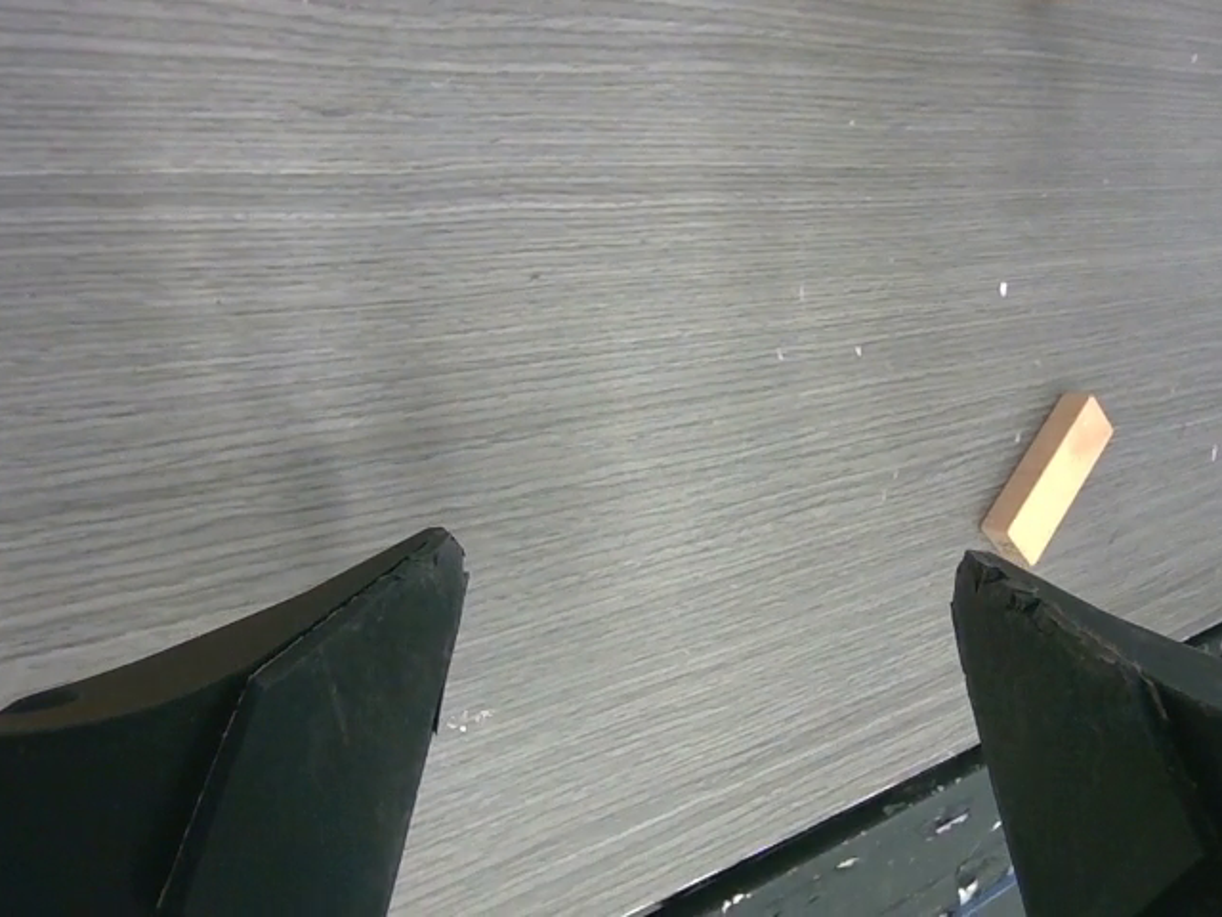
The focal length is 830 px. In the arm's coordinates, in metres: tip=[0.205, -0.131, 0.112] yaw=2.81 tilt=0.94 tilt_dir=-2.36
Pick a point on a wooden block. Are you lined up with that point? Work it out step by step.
Wooden block: pixel (1024, 516)
Where the gripper would land if lowered straight down: (522, 505)
Offset right in the picture ≈ 0.204 m
Offset up in the picture ≈ -0.014 m
Picture right, in the arm's axes = (cos(yaw), sin(yaw)) = (cos(2.81), sin(2.81)) = (-0.946, 0.326)
Picture up, in the arm's axes = (-sin(yaw), cos(yaw)) = (-0.326, -0.946)
Move = offset right * picture right + offset up * picture up = 0.204 * (-0.946, 0.326) + (-0.014) * (-0.326, -0.946) = (-0.188, 0.080) m
New position = tip + move = (0.205, -0.131) + (-0.188, 0.080) = (0.017, -0.051) m
Distance to move = sqrt((-0.188)^2 + 0.080^2) = 0.204 m
Lined up (within 0.02 m)? 0.204 >= 0.02, so no
